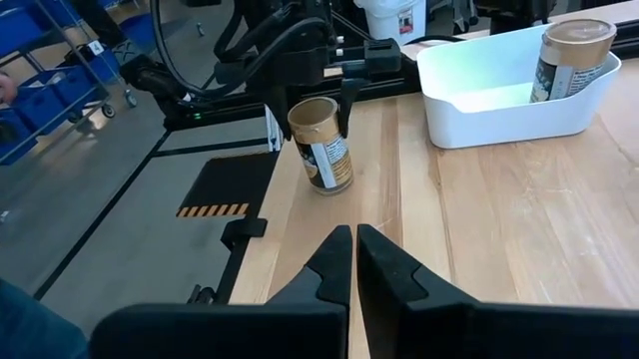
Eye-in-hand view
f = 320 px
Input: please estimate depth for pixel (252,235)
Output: 0.4 meters
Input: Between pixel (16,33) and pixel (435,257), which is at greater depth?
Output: Pixel (16,33)
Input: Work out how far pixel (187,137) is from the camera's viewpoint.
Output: 2.5 meters
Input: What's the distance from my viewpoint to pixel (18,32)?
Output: 2.5 meters
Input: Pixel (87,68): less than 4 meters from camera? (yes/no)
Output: Yes
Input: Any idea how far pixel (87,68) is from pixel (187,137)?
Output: 1.4 meters
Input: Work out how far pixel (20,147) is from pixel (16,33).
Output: 0.9 meters
